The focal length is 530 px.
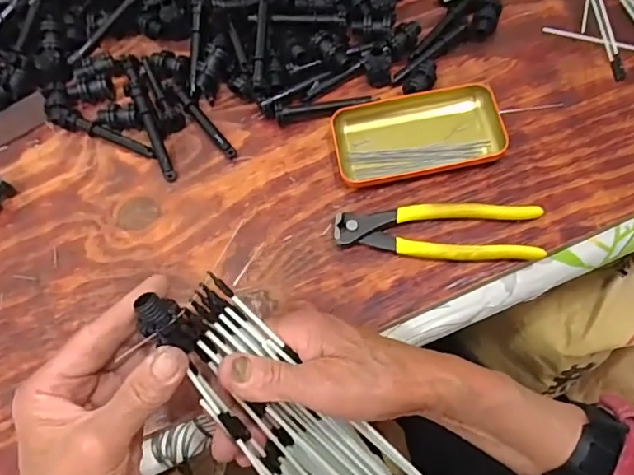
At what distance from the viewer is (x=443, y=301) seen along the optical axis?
409 mm

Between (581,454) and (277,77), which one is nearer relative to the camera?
(581,454)

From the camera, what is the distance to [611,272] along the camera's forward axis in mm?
555

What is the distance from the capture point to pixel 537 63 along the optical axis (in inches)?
19.34

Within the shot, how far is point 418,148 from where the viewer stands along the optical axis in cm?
46.6

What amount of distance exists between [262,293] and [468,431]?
192mm

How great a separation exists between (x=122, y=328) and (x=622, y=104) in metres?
0.45

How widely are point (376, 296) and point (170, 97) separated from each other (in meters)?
0.27

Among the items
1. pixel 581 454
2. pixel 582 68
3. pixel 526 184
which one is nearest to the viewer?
pixel 581 454

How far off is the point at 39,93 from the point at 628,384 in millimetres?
888

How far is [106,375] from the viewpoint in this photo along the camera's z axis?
1.057 ft

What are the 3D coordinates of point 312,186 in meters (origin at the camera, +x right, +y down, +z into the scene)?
(-0.003, -0.044, 0.466)

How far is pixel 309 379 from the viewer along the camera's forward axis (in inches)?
11.65

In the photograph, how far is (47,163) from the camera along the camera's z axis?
1.693ft

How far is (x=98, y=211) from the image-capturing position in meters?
0.49

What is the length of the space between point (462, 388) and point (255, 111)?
12.85 inches

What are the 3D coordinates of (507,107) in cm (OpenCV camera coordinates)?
(17.5, -12.0, 47.6)

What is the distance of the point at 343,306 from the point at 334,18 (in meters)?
0.28

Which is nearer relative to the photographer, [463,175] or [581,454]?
[581,454]

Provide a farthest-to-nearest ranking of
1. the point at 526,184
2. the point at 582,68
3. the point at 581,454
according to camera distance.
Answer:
the point at 582,68, the point at 526,184, the point at 581,454

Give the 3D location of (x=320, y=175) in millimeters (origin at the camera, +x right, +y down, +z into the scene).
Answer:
(4, -54, 469)

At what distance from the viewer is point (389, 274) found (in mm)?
423
